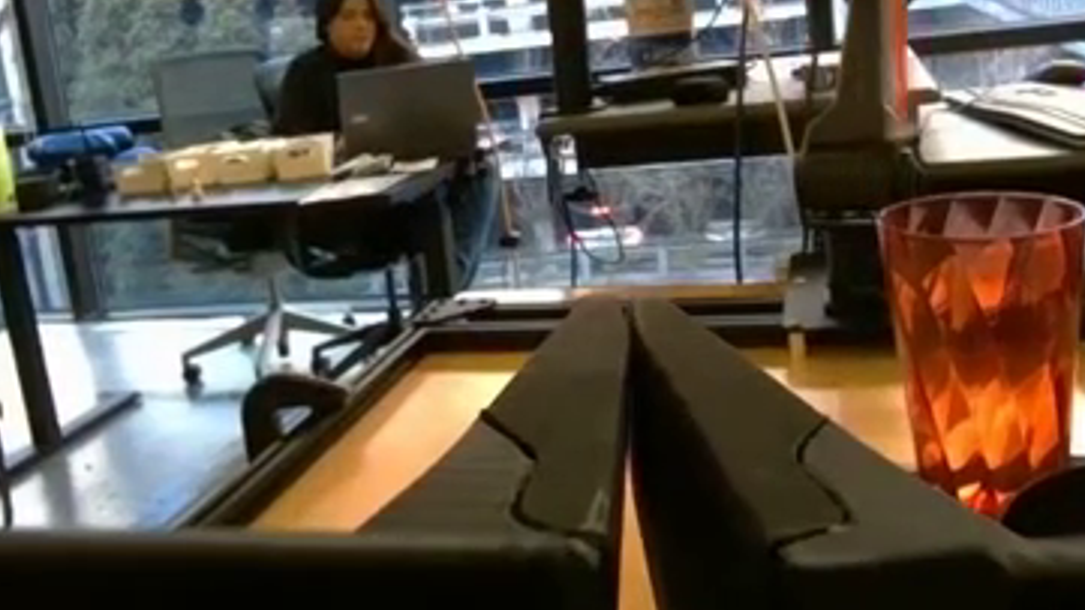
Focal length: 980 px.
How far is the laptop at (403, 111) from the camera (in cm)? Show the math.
Real size ~ 35.4 cm
Opposite edges: (340, 115), (479, 108)
Size in the image = sqrt((479 - 340)**2 + (115 - 108)**2) = 139 px
Distance = focal length * real size / size in the image = 980 * 35.4 / 139 = 249.6 cm
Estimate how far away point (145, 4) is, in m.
3.793
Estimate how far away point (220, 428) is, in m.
2.953
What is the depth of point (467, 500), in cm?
6.2
